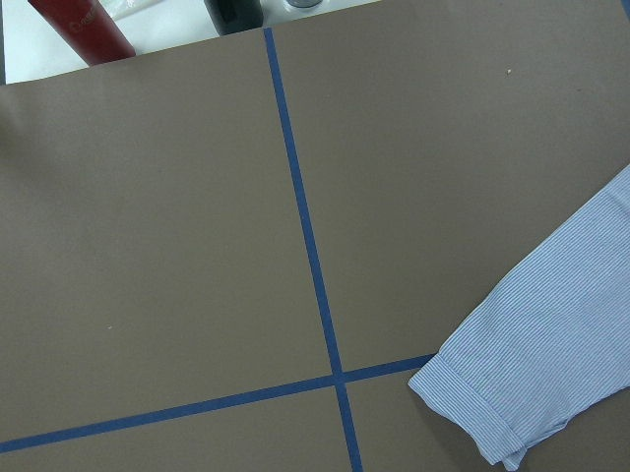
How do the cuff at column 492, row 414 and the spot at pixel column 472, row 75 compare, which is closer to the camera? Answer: cuff at column 492, row 414
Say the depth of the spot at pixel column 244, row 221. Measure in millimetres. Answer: 484
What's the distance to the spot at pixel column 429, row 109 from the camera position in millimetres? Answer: 498
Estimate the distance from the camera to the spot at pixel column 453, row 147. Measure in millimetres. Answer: 487
